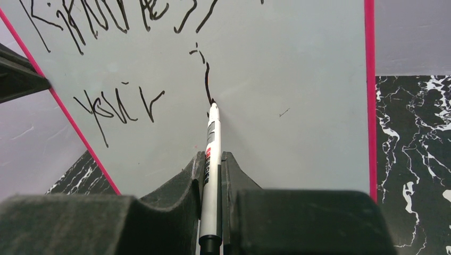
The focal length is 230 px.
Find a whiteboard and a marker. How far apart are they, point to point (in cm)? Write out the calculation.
Whiteboard: pixel (128, 55), depth ~ 20.0 cm
Marker: pixel (210, 239), depth ~ 8.7 cm
Offset in the image plane ~ 13.3 cm
Depth offset = 20.0 - 8.7 = 11.3 cm
Distance = sqrt(offset in the image plane**2 + depth offset**2) = sqrt(13.3**2 + 11.3**2) = 17.5 cm
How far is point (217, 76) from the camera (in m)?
0.191
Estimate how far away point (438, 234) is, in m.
0.299
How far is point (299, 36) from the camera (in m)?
0.161
